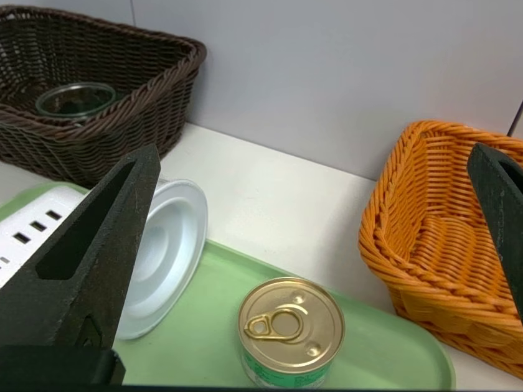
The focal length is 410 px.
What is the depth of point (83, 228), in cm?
9.3
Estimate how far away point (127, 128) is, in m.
0.351
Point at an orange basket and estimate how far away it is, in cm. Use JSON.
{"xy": [457, 238], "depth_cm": 35.9}
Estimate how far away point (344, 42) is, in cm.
37.0
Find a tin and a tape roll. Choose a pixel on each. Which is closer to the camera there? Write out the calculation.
Tin: at (291, 328), depth ≈ 24.5 cm
Tape roll: at (169, 252), depth ≈ 28.5 cm
Comparison: 24.5 < 28.5
Closer: tin
